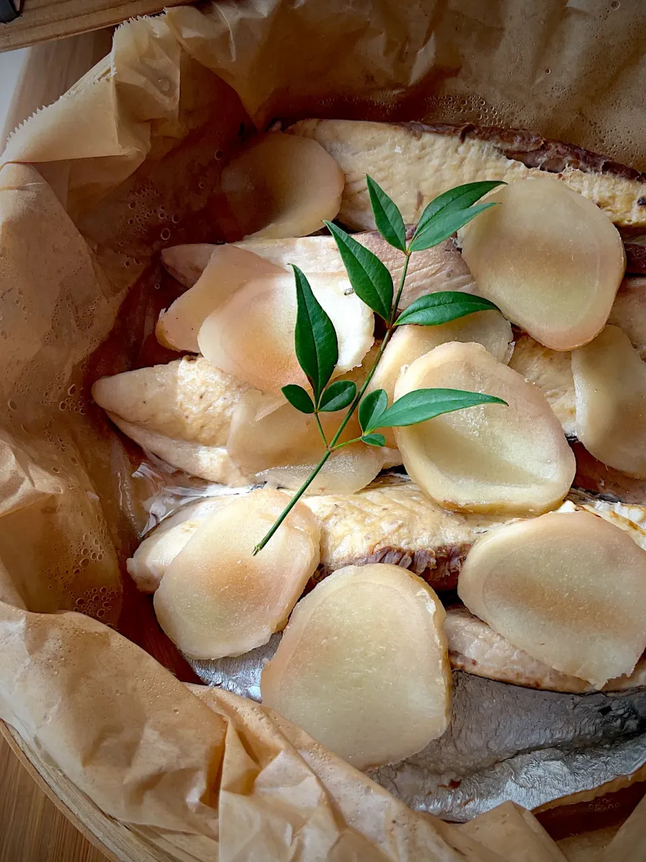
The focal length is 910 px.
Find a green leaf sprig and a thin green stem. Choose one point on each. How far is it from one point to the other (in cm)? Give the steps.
Green leaf sprig: pixel (385, 306), depth ≈ 21.0 cm
Thin green stem: pixel (346, 418), depth ≈ 20.2 cm
Difference across the image ≈ 2.8 cm
Depth difference = 21.0 - 20.2 = 0.8 cm
Total distance = √(difference across the image² + depth difference²) = √(2.8² + 0.8²) = 2.9 cm
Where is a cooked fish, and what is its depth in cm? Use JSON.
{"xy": [328, 259], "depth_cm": 23.1}
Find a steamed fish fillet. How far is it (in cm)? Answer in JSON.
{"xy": [359, 533], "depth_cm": 20.9}
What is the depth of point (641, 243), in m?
0.234
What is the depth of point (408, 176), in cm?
23.3
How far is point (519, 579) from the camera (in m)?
0.197
